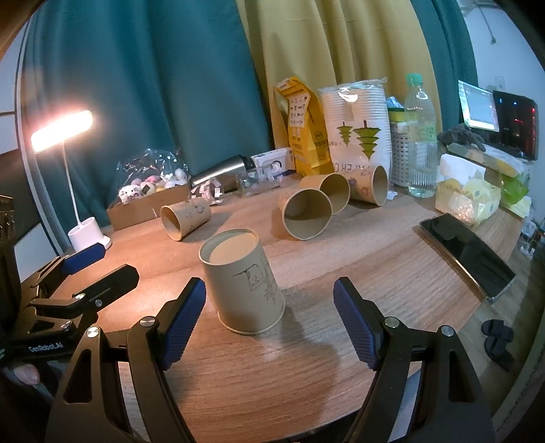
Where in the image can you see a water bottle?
[421, 136]

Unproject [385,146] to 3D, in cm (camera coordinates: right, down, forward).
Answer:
(21.5, -14.5, 33.0)

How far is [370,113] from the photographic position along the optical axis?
313 mm

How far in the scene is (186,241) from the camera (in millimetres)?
367

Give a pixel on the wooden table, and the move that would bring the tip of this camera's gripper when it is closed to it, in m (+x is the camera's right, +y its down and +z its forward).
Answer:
[341, 269], offset (0.083, 0.018, 0.105)

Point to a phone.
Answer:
(467, 254)

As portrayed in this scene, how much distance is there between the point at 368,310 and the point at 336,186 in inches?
12.09

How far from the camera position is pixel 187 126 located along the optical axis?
0.493m

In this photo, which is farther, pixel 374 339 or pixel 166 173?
pixel 166 173

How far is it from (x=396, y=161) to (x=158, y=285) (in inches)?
18.90

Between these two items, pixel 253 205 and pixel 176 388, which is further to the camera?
pixel 253 205

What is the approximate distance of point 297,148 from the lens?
0.517 meters

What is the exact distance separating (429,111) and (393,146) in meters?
0.113

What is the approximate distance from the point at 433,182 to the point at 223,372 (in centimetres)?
44.6

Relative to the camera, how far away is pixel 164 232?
418 mm

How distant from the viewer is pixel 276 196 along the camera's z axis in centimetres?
47.4

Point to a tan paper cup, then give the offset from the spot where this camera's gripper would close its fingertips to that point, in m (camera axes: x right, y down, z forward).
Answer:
(244, 283), offset (-0.021, 0.010, 0.031)

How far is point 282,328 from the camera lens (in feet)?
0.598

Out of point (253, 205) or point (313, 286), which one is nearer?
point (313, 286)

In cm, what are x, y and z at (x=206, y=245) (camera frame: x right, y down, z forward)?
(-5.5, 1.9, 18.0)

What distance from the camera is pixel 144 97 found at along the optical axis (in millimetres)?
447
